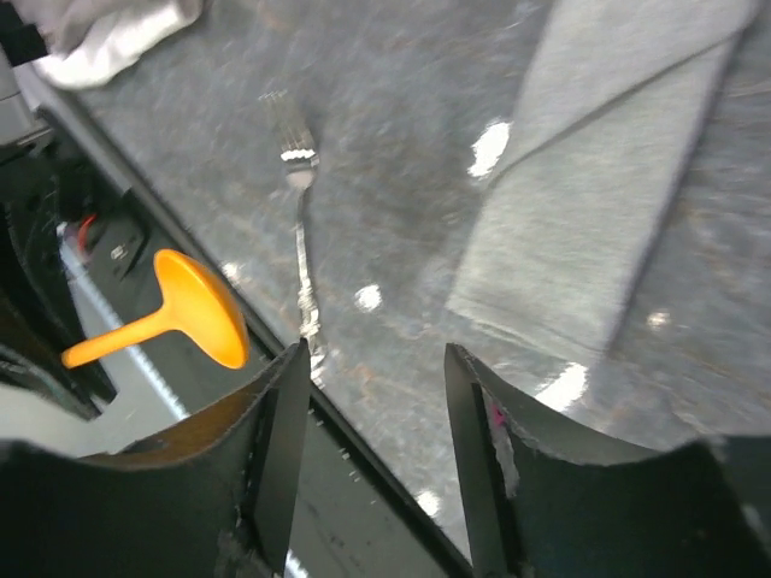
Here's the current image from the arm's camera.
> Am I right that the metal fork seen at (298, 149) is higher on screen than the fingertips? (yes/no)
Yes.
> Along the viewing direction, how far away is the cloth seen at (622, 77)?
I'd say 22.4 centimetres.
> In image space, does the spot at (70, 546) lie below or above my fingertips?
In the photo, the spot at (70, 546) is below the fingertips.
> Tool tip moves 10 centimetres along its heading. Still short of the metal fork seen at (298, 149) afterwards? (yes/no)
yes
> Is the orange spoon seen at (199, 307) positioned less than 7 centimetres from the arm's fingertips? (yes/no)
yes
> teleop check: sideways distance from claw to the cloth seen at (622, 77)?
Close to 11.8 centimetres to the right.
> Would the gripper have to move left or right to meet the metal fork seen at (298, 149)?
That's left.
